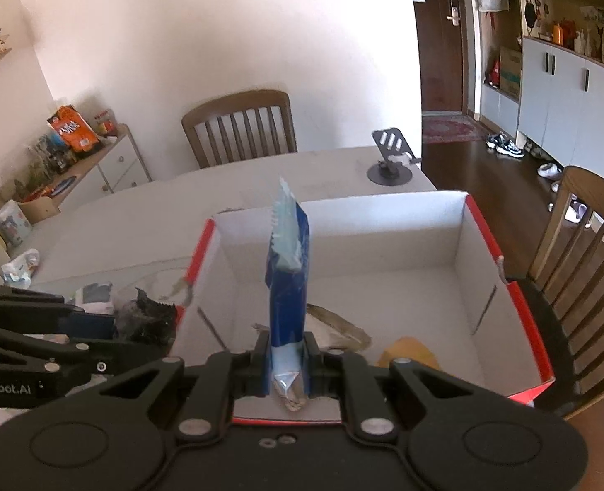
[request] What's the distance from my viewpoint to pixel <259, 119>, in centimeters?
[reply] Around 120.3 centimeters.
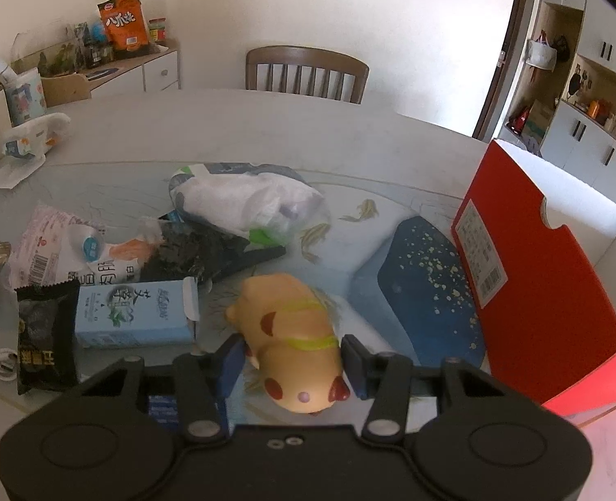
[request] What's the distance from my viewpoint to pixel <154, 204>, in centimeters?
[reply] Around 26.2 centimeters.
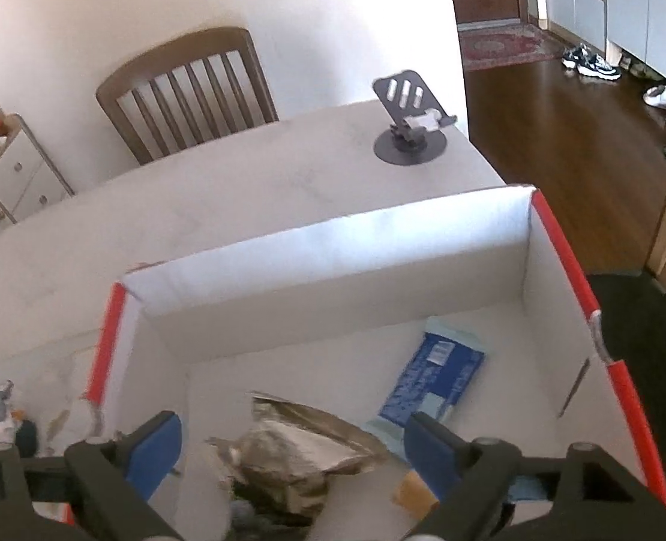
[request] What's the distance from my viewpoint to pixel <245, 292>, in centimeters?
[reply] Around 30.0 centimeters.
